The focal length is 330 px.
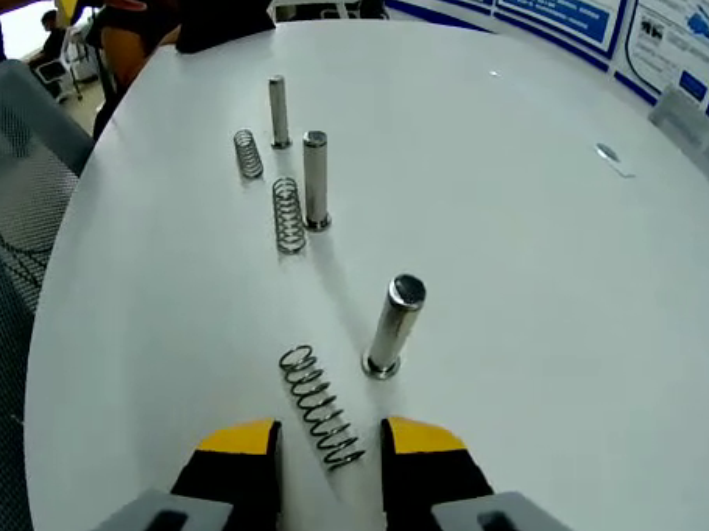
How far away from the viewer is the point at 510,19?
6.238 ft

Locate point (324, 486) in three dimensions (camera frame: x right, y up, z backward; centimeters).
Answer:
(-1.0, -8.5, -10.5)

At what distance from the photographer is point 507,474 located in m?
0.109

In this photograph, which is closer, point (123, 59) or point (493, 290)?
point (493, 290)

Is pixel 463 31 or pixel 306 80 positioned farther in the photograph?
pixel 463 31

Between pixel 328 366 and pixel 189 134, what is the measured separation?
0.247m

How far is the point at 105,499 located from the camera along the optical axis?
8.3 centimetres

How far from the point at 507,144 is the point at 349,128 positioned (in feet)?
0.502

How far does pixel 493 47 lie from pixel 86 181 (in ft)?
2.812

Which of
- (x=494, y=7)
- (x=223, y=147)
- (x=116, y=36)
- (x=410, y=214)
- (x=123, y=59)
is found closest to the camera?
(x=410, y=214)

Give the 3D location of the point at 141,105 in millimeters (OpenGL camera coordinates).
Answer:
(-267, 206, -317)

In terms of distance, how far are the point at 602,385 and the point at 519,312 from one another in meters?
0.068

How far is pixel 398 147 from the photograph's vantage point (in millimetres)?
253

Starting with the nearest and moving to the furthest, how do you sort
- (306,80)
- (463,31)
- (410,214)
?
(410,214) → (306,80) → (463,31)

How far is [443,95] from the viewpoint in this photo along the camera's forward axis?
34.1 centimetres

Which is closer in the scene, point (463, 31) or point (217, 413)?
point (217, 413)

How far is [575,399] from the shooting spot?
130 millimetres

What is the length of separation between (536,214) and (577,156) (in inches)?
6.34

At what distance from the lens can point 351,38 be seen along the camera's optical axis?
1.688ft

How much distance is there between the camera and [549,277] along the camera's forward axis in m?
0.178

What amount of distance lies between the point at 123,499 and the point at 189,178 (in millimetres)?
211

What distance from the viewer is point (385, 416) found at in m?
0.125

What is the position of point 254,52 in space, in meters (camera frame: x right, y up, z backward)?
(-0.159, 0.355, -0.444)
